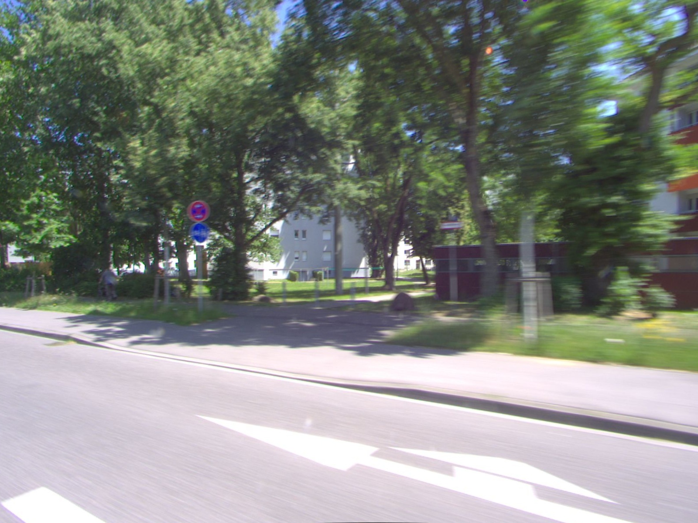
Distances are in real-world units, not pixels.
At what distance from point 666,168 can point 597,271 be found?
10.5ft

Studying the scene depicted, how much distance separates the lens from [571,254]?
1217 cm

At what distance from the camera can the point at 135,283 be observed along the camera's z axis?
2235 cm

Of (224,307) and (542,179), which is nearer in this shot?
(542,179)

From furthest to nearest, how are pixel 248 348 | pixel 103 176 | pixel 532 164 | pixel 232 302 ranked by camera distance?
pixel 103 176, pixel 232 302, pixel 248 348, pixel 532 164

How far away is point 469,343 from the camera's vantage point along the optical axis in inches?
298

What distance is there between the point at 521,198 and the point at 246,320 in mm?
8386

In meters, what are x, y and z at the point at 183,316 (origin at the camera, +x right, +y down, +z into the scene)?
(-4.68, 1.51, 12.43)

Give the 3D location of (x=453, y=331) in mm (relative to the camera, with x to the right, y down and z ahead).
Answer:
(2000, 1281, 8061)

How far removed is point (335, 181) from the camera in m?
23.2

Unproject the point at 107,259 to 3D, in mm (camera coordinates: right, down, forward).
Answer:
(-14021, -132, 25771)

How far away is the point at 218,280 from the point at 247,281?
1.49m

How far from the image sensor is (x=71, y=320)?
1321 centimetres

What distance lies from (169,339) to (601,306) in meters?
11.4

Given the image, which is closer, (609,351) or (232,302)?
(609,351)

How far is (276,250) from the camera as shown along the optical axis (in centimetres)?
4622

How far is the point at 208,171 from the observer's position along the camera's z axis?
16.6 meters

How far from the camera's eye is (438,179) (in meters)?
22.8

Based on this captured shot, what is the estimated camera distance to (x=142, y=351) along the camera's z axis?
8.83 m

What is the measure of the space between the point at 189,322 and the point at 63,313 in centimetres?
615

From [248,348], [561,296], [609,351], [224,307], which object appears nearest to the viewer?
[609,351]

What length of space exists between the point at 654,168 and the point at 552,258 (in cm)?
455

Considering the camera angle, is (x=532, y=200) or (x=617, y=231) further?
(x=617, y=231)
